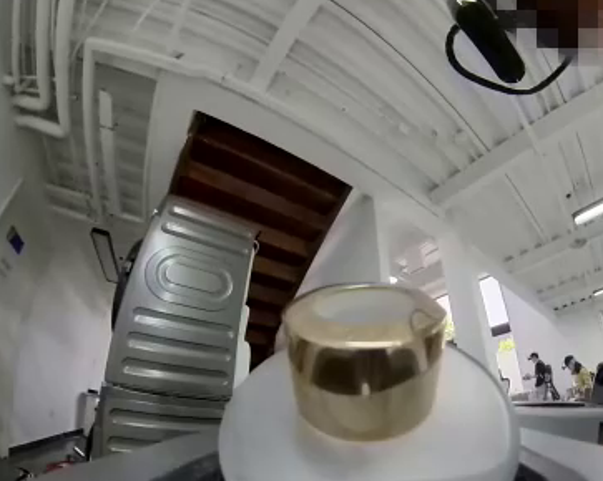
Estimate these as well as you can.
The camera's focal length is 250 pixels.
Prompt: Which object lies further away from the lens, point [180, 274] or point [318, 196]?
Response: Point [318, 196].

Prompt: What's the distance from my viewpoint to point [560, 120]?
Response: Approx. 3.9ft.

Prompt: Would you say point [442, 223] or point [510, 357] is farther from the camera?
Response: Point [510, 357].

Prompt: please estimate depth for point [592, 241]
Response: Approx. 7.0ft.

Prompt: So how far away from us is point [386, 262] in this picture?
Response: Approx. 5.5ft.

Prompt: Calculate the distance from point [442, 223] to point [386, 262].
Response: Approx. 3.0ft.

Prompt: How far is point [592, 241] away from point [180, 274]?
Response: Approx. 15.5ft.

